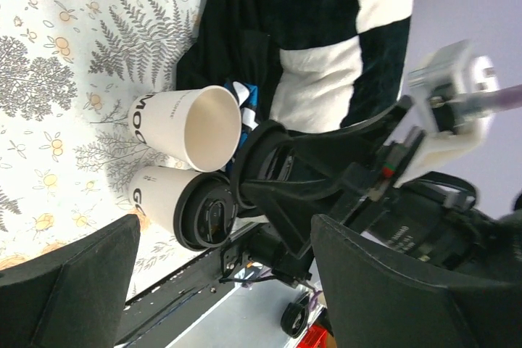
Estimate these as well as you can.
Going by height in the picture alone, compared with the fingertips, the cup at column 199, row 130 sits higher.
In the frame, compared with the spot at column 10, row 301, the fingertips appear higher.
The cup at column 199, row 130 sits 9 inches from the gripper's fingertips.
